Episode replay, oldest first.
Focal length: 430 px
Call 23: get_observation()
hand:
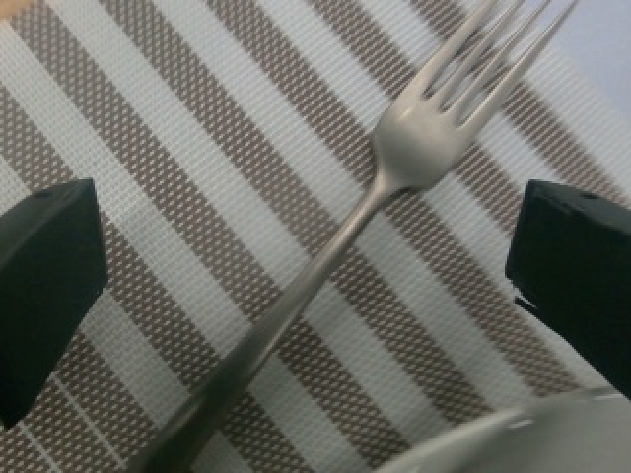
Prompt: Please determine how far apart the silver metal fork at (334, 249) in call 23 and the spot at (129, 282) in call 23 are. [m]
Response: Measured point to point, the silver metal fork at (334, 249) in call 23 and the spot at (129, 282) in call 23 are 0.053 m apart.

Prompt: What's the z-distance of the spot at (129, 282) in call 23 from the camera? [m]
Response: The camera is separated from the spot at (129, 282) in call 23 by 0.104 m.

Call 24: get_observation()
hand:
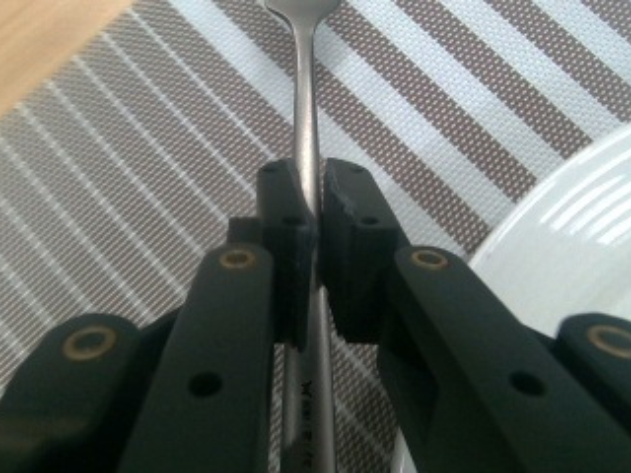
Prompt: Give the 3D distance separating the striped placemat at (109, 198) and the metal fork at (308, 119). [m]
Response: Measured in 3D, the distance from the striped placemat at (109, 198) to the metal fork at (308, 119) is 0.068 m.

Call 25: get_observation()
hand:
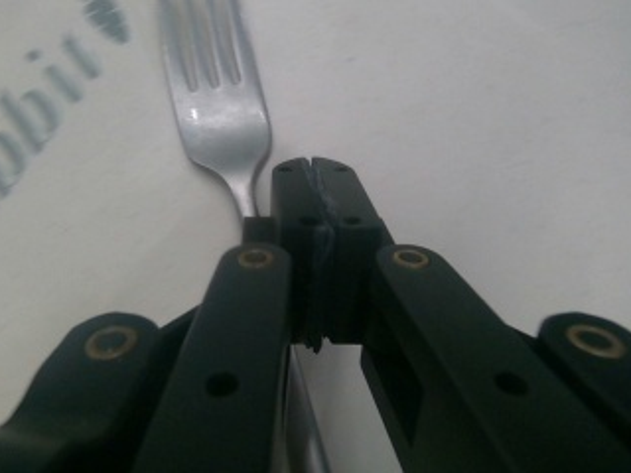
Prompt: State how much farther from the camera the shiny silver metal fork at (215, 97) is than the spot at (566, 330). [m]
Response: The distance from the camera to the shiny silver metal fork at (215, 97) minus the distance to the spot at (566, 330) comes out to 0.046 m.

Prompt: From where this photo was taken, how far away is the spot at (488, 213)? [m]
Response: The spot at (488, 213) sits 0.126 m from the camera.

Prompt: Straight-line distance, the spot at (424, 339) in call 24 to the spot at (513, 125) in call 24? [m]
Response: A string stretched from the spot at (424, 339) in call 24 to the spot at (513, 125) in call 24 would measure 0.103 m.

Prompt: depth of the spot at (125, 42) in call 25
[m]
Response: The distance between the lens and the spot at (125, 42) in call 25 is 0.111 m.

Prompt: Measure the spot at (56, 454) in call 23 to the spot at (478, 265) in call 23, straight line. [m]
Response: distance from the spot at (56, 454) in call 23 to the spot at (478, 265) in call 23 is roughly 0.117 m

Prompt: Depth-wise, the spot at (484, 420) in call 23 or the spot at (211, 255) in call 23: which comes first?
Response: Of the spot at (484, 420) in call 23 and the spot at (211, 255) in call 23, the one in front from the camera's view is the spot at (484, 420) in call 23.

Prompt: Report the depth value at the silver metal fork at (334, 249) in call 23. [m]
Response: Along the camera's viewing axis, the silver metal fork at (334, 249) in call 23 is 0.112 m out.

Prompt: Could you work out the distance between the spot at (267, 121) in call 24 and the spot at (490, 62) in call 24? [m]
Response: The real-world distance between the spot at (267, 121) in call 24 and the spot at (490, 62) in call 24 is approximately 0.076 m.

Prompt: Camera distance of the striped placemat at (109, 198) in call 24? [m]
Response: The striped placemat at (109, 198) in call 24 appears at a camera distance of 0.131 m.

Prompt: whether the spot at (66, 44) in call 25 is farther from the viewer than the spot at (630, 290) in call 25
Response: No.

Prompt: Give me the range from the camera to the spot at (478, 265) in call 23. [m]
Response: The spot at (478, 265) in call 23 appears at a camera distance of 0.119 m.

